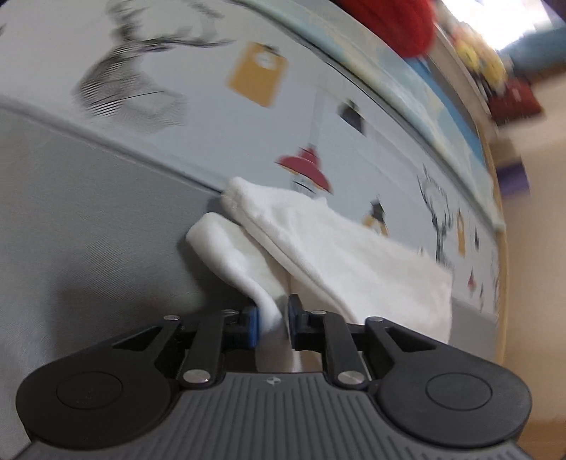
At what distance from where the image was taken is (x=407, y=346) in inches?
3.11

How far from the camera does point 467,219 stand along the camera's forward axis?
24.71 inches

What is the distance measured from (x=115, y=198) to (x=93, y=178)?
29 mm

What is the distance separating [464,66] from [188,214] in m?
1.375

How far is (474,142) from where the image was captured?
0.928 m

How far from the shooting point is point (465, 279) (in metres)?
0.549

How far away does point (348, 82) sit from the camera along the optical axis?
0.413 metres

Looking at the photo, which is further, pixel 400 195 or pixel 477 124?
pixel 477 124

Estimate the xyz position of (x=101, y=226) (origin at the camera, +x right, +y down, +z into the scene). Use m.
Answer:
(-0.145, -0.009, 0.181)

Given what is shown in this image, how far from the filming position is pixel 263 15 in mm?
326

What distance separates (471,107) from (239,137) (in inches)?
56.45

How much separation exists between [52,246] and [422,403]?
243 mm

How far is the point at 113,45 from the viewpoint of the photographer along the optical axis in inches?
7.76

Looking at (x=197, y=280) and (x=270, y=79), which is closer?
(x=197, y=280)

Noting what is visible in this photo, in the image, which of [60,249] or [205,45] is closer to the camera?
[60,249]

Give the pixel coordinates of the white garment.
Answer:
(340, 255)

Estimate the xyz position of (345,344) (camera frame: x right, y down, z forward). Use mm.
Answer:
(21, 34, 78)

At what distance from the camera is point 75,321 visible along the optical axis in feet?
0.510
